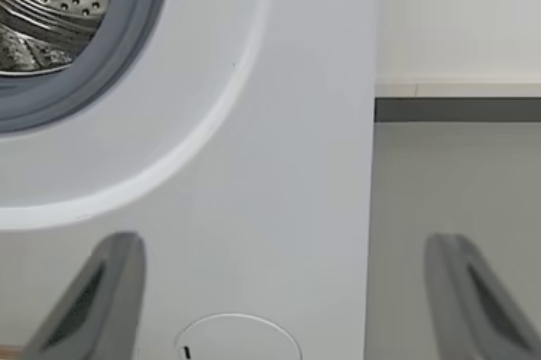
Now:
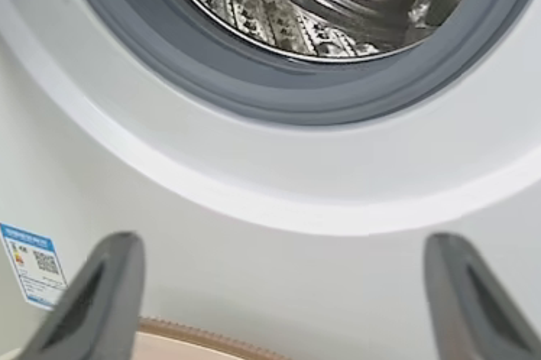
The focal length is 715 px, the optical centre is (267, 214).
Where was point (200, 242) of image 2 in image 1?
out of view
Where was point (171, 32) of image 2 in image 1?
out of view
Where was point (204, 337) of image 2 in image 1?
out of view
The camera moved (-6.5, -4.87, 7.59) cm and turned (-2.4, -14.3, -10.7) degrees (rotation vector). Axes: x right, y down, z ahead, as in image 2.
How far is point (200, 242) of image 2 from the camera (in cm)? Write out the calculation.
Same point in image 1: out of view, so can't triangulate
Estimated depth ~ 59.4 cm
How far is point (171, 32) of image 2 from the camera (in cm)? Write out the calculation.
Same point in image 1: out of view, so can't triangulate
Estimated depth ~ 52.3 cm
